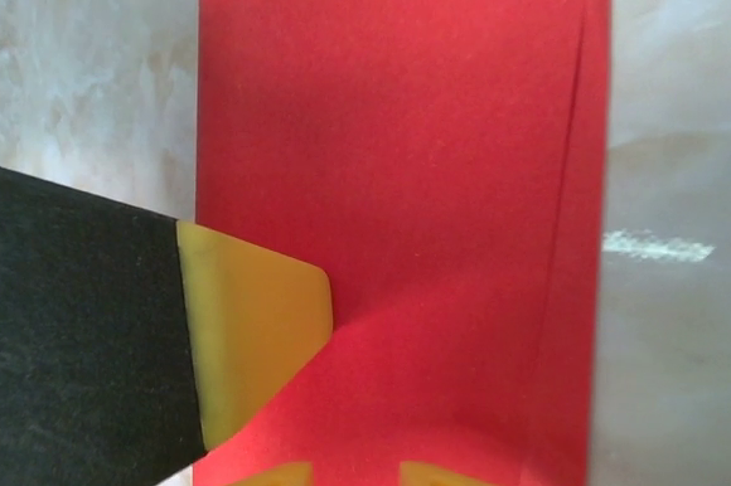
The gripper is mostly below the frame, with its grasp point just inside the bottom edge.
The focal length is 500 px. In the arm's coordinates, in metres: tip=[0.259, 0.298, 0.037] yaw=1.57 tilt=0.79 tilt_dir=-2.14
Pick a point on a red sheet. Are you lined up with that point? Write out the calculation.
Red sheet: pixel (402, 140)
Where the gripper would land if lowered straight down: (430, 447)
Offset right in the picture ≈ -0.005 m
Offset up in the picture ≈ 0.069 m
Picture right, in the arm's axes = (cos(yaw), sin(yaw)) = (cos(1.57), sin(1.57)) = (0.001, 1.000)
Picture up, in the arm's axes = (-sin(yaw), cos(yaw)) = (-1.000, 0.001)
Move = offset right × picture right + offset up × picture up = -0.005 × (0.001, 1.000) + 0.069 × (-1.000, 0.001) = (-0.069, -0.005) m
Target = tip + move = (0.259, 0.298) + (-0.069, -0.005) = (0.190, 0.293) m
Length of the move = √((-0.069)² + (-0.005)²) = 0.069 m
Lined up (within 0.02 m)? 0.069 ≥ 0.02, so no
